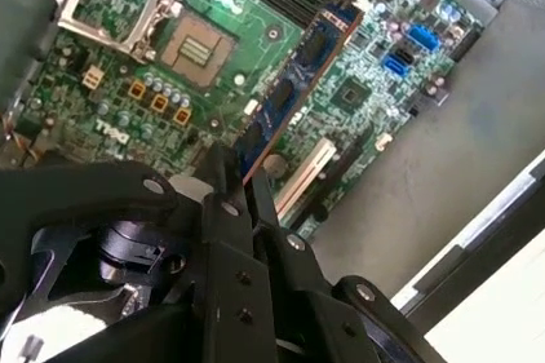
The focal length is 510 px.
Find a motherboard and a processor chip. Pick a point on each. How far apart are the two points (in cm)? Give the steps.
Motherboard: at (239, 17), depth ~ 33.9 cm
Processor chip: at (195, 52), depth ~ 35.0 cm
Gap across the image ~ 3.6 cm
Depth gap = 35.0 - 33.9 = 1.1 cm
Total distance = sqrt(gap across the image**2 + depth gap**2) = sqrt(3.6**2 + 1.1**2) = 3.8 cm
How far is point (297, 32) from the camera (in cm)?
34.3
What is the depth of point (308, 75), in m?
0.14
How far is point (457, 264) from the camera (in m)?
0.25
